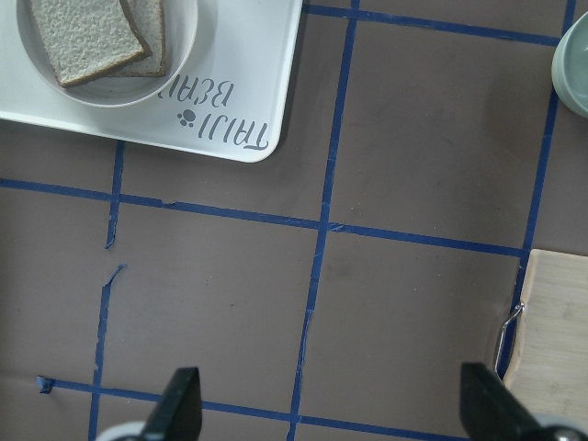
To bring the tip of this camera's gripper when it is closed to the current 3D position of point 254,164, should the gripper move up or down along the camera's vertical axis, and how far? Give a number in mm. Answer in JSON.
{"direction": "up", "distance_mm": 123}

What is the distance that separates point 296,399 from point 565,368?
0.318 m

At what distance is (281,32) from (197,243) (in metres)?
0.257

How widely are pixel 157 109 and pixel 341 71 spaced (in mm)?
213

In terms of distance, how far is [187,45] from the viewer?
0.481 metres

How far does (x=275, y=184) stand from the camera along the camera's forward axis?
1.619 feet

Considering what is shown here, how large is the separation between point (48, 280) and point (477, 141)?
526 millimetres

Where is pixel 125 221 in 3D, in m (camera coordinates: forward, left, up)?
(0.498, 0.198, 0.000)

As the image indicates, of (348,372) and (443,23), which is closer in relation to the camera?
(443,23)

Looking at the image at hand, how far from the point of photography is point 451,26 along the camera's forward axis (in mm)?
472

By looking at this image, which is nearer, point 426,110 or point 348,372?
point 426,110

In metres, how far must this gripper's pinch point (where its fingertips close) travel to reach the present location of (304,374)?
0.376

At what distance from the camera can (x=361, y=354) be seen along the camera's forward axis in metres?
0.511

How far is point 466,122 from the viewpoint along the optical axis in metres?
0.482

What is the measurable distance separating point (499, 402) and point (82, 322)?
0.508 meters

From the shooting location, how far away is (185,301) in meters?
0.508

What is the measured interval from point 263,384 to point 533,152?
1.362ft

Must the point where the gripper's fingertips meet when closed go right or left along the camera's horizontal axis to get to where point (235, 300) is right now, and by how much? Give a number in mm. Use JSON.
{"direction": "left", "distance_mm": 83}

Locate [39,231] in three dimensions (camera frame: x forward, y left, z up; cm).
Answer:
(50.0, 30.0, -1.1)

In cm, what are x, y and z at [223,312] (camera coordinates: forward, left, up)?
(50.9, 8.5, -10.9)

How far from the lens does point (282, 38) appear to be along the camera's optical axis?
1.565 ft

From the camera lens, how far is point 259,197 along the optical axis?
495mm

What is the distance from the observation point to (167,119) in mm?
489

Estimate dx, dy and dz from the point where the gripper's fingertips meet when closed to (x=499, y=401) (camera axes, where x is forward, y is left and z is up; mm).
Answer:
(-41, -45, 7)
